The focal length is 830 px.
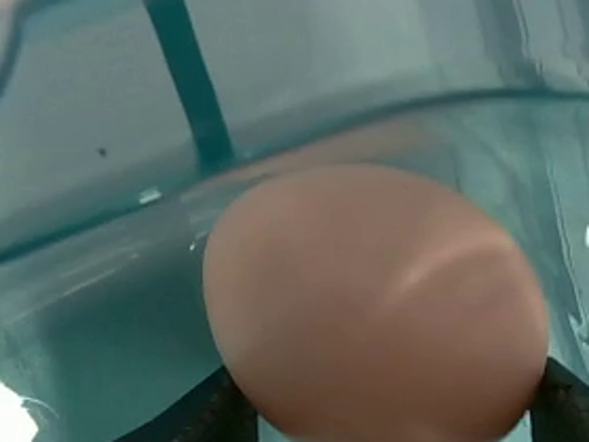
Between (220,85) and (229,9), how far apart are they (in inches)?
0.53

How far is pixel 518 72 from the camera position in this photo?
0.163 meters

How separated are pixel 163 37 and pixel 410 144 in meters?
0.049

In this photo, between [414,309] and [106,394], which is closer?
[414,309]

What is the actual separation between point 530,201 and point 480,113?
0.021m

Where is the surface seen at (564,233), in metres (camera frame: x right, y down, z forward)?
(0.056, 0.002, 0.168)

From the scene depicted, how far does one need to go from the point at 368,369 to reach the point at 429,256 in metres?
0.020

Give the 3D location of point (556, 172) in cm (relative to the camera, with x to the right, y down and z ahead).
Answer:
(5.3, -1.0, 16.6)

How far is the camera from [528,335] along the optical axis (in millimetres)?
132

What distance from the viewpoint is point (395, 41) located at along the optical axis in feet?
0.525

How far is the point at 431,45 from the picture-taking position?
161 millimetres

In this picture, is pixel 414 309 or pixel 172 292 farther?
pixel 172 292

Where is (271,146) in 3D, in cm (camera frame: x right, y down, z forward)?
(-0.4, -1.4, 15.8)

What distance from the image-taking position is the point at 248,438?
0.468 feet

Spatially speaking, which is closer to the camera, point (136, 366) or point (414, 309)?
point (414, 309)

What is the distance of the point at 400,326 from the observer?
0.422 feet

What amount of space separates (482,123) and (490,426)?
6.2 centimetres

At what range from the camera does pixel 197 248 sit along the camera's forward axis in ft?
0.512

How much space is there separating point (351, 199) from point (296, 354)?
0.026 meters

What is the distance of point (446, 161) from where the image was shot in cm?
16.3

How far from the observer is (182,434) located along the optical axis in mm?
126
